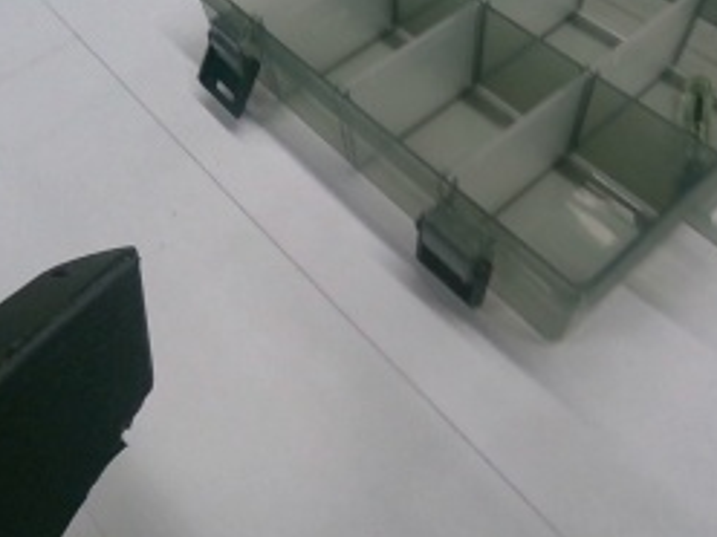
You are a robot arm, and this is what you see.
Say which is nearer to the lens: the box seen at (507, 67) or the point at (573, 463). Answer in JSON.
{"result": "point at (573, 463)"}

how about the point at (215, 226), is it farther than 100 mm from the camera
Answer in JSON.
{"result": true}

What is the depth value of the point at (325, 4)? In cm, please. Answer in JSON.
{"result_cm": 23.3}

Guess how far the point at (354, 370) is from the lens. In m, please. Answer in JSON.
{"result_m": 0.197}

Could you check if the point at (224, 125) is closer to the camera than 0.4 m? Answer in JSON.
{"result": true}

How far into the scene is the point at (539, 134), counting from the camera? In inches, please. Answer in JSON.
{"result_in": 7.7}

